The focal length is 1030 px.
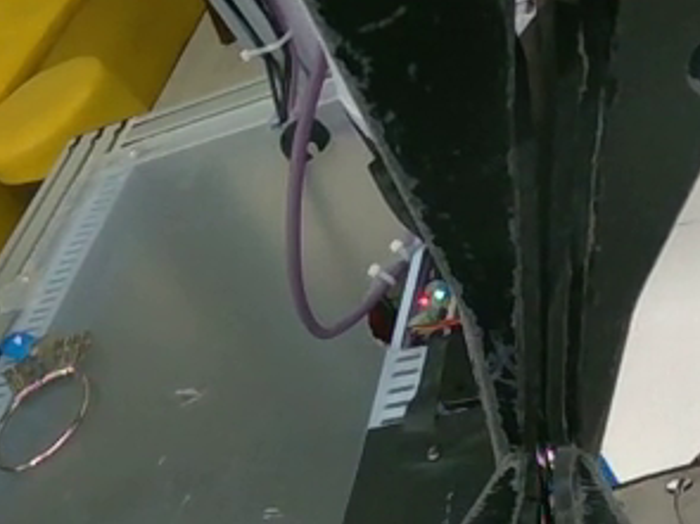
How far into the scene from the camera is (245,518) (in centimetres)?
59.3

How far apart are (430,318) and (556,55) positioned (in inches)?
20.84

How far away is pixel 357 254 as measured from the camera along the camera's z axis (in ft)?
2.340

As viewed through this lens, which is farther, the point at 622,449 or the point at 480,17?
the point at 622,449

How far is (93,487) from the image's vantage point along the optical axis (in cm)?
69.0

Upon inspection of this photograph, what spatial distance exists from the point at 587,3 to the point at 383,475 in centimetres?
48.3

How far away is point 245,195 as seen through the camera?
851 millimetres

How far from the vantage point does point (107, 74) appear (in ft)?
8.721

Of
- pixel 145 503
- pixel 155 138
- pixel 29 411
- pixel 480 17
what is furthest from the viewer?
pixel 155 138

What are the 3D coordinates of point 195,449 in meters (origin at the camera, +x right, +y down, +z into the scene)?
(-0.093, 0.118, 0.661)

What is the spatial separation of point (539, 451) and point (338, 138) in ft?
2.351

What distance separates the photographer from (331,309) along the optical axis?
2.257ft

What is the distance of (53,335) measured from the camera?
85.2 cm

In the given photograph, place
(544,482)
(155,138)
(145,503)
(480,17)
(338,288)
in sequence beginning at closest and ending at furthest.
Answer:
1. (480,17)
2. (544,482)
3. (145,503)
4. (338,288)
5. (155,138)

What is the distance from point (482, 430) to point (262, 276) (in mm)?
267

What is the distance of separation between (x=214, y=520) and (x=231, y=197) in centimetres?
32.2

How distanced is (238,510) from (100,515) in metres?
0.111

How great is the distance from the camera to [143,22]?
317.6cm

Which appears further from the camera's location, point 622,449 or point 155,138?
point 155,138

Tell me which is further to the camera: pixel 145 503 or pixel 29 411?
pixel 29 411

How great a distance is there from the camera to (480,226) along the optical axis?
0.112m

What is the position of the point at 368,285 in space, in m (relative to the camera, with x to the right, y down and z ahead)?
(0.015, 0.016, 0.682)

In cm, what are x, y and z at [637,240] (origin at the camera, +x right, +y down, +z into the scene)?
(3.3, -0.3, 11.4)
